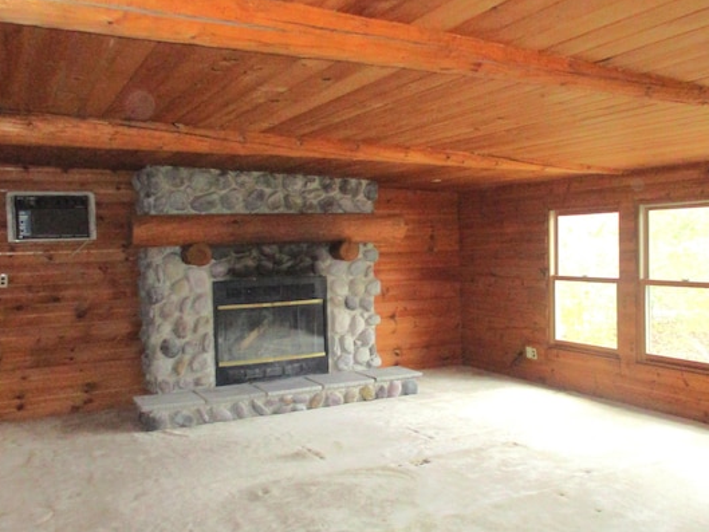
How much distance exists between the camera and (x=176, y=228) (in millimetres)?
5362

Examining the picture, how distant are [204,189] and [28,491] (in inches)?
108

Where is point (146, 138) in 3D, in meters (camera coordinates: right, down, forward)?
(-1.21, -0.74, 3.83)

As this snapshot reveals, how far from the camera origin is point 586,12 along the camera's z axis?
205 centimetres

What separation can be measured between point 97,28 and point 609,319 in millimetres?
5152

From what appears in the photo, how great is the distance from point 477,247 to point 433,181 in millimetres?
1294

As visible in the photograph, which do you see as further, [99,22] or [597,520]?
[597,520]

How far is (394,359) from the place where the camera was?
23.8 ft

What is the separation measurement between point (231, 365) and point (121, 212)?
5.51 ft

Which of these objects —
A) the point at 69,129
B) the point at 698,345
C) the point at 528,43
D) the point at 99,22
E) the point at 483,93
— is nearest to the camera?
the point at 99,22

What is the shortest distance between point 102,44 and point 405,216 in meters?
5.17

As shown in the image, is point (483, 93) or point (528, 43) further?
point (483, 93)

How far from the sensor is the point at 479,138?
13.8 feet

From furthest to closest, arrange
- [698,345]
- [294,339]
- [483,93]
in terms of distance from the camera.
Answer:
[294,339]
[698,345]
[483,93]

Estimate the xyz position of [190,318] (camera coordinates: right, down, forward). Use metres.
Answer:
(-1.42, 0.46, 5.71)

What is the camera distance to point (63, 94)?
3.13 metres

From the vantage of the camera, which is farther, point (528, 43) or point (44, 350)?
point (44, 350)

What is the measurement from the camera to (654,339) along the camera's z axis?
545cm

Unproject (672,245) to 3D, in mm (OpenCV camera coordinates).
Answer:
(2652, -168, 5333)

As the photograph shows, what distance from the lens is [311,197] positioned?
6.19 meters

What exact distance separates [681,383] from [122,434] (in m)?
4.44

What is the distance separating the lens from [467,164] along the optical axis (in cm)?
488

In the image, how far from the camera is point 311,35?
6.80 ft
